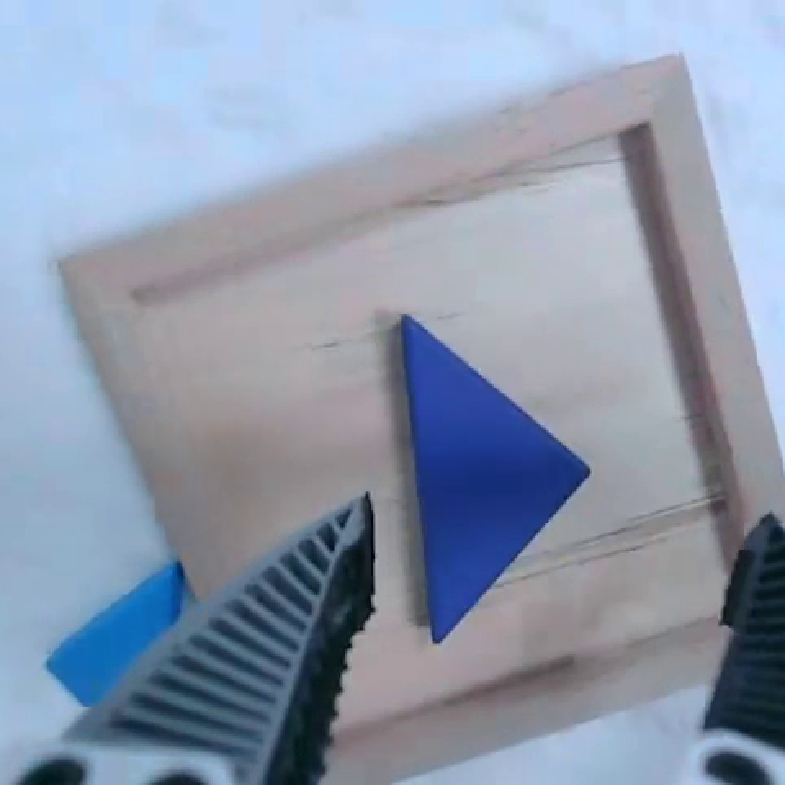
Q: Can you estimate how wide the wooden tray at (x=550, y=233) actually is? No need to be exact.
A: around 0.12 metres
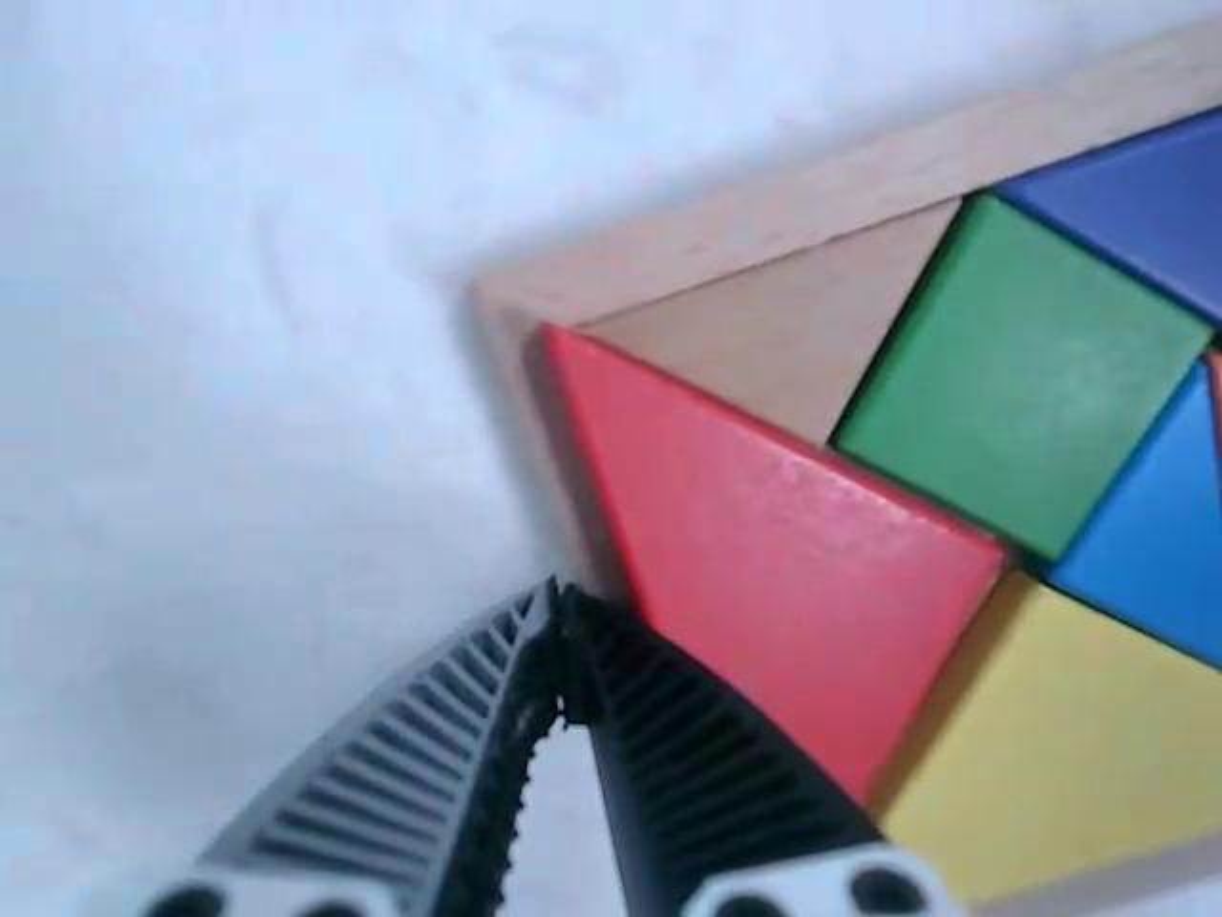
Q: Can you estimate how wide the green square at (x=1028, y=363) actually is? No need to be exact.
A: around 0.04 metres
